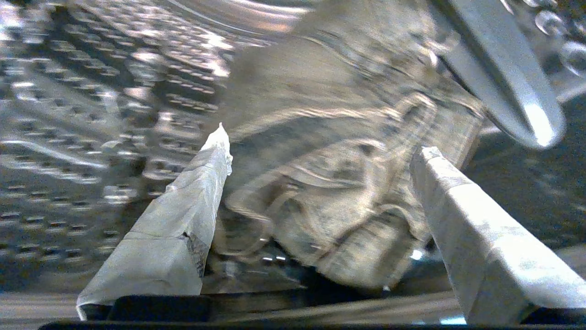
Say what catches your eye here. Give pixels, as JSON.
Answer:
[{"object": "crumpled khaki garment", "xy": [339, 183]}]

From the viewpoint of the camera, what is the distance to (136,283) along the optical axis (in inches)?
2.43
